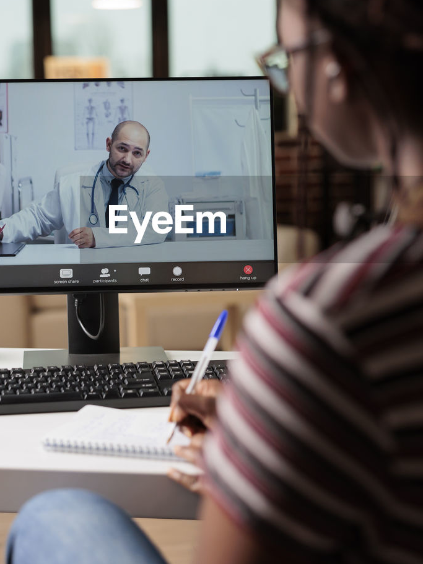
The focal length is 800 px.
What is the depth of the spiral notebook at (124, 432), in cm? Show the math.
Endpoints: (50, 436), (186, 443)
True span ≈ 16.0 cm
Apparent span = √((186 − 50)² + (443 − 436)²) = 136 px
Distance = focal length × true span ÷ apparent span = 800 × 16.0 ÷ 136 = 94.1 cm
